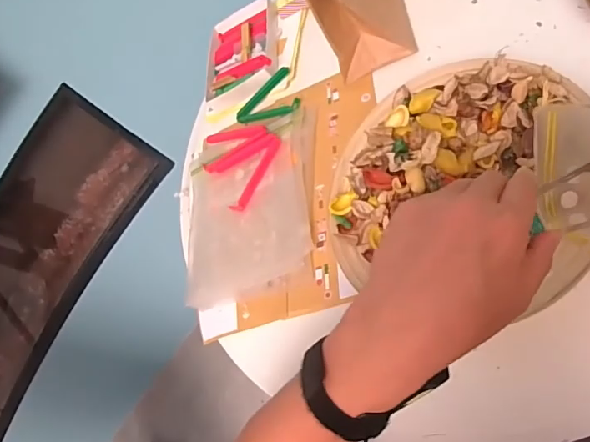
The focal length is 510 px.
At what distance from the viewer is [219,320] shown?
0.651m

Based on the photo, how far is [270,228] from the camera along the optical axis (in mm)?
633

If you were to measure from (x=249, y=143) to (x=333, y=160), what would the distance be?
0.135m

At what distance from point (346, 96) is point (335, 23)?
10.4 centimetres

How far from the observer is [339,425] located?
304 millimetres

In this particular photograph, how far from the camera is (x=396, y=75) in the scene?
2.089 feet

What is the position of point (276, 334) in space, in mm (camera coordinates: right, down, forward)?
(-24, 127, 579)

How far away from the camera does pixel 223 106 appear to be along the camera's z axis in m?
0.784

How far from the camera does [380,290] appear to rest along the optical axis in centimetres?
29.2

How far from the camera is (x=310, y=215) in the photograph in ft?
2.007

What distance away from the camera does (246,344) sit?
0.607 m

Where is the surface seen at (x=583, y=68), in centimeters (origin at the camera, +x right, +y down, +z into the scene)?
(31.2, -17.8, 48.9)

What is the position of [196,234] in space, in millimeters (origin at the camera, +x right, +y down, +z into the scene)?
(-140, 18, 711)

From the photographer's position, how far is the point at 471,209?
280 mm
